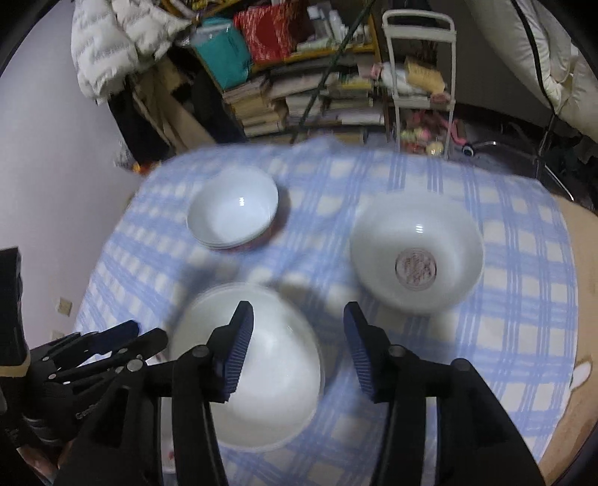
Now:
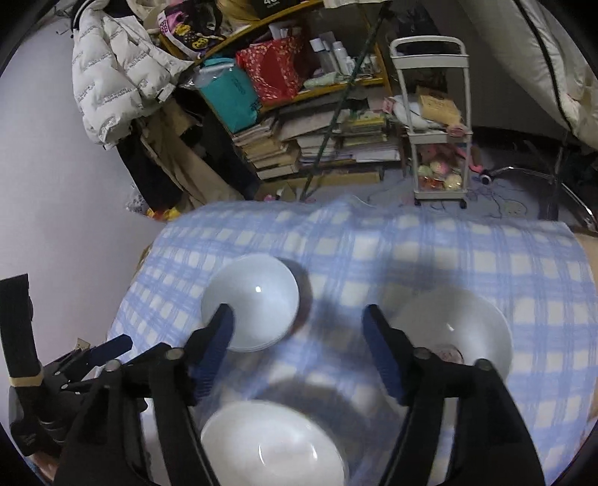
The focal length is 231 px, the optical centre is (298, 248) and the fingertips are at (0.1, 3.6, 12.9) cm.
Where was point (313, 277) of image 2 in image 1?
[292, 192]
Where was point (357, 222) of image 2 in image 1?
[335, 152]
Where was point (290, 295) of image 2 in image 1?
[269, 202]
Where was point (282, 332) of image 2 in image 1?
[260, 228]
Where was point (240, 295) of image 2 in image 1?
[223, 209]
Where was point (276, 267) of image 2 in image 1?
[259, 180]
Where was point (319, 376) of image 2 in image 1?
[296, 275]
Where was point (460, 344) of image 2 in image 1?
[431, 247]
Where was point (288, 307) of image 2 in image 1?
[267, 212]
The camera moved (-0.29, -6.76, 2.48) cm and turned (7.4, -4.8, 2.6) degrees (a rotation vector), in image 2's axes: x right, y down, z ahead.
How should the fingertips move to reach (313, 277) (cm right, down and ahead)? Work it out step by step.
Same point in image 1: (292, 192)
Lens distortion: small
Without the rotation = (292, 192) rotated by (-7.4, 4.8, -2.6) degrees = (309, 223)
Shift in y = 223 - 277 = -54 px
Pixels from centre = 223 - 248 = -25 px
Depth = (focal length · move down - pixels from centre · move ahead) / shift = (231 · (-6.76) - (-25) · 2.48) / (-54) = (-1561.56 - (-62)) / (-54) = -1499.56 / (-54) = 27.8 cm
Right of the camera = (x - centre x) · depth / focal length = (313 - 298) · 27.8 / 231 = 1.8 cm
Down from the camera = (y - centre y) · depth / focal length = (277 - 248) · 27.8 / 231 = 3.5 cm
From the fingertips = (right, down, depth) - fingertips = (1.8, 3.5, 27.8) - (0.1, 3.6, 12.9) = (1.7, -0.1, 14.9) cm
If I closed now, would that point be between the fingertips? no
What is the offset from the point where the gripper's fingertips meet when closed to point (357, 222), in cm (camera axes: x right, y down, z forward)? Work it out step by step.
Same point in image 1: (335, 152)
Lens distortion: too large to triangulate
Depth by eye ≈ 29.9 cm
Right of the camera ≈ 7.8 cm
Down from the camera ≈ -3.4 cm
From the fingertips = (right, down, depth) - fingertips = (7.8, -3.4, 29.9) - (0.1, 3.6, 12.9) = (7.7, -7.0, 17.0) cm
If I closed now, would that point be between the fingertips? no
